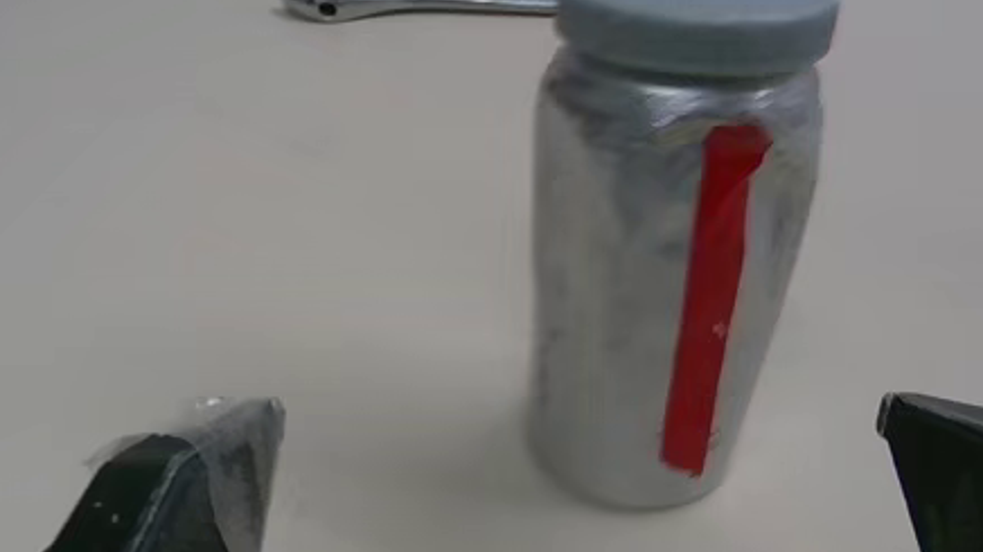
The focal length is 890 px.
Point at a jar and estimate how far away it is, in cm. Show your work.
Location: (677, 260)
Endpoints: (533, 213), (799, 248)
Size in the image = √((799 − 533)² + (248 − 213)²) = 268 px
True size ≈ 5.1 cm
Distance = focal length × true size / size in the image = 890 × 5.1 / 268 = 16.9 cm
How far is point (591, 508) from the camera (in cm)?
19.7
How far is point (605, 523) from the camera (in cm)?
19.4
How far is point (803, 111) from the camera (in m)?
0.154
